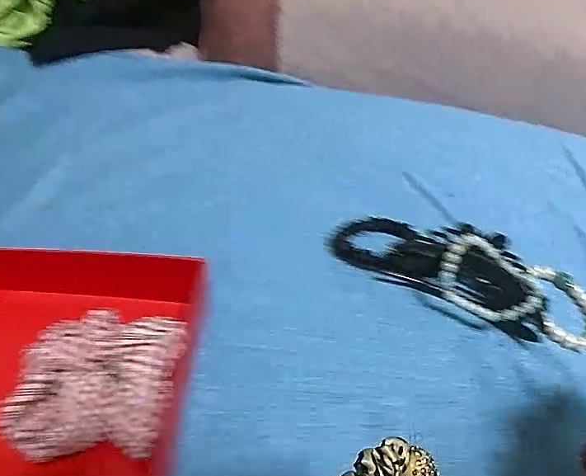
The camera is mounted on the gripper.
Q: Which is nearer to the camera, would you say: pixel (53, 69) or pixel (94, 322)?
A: Pretty sure it's pixel (94, 322).
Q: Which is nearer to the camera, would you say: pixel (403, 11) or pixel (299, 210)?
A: Pretty sure it's pixel (299, 210).
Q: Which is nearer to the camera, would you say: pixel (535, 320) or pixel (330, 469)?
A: Pretty sure it's pixel (330, 469).
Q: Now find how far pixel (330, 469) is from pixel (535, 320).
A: Estimated: 15.2 centimetres.
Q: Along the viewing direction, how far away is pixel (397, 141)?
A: I'd say 46.9 centimetres.
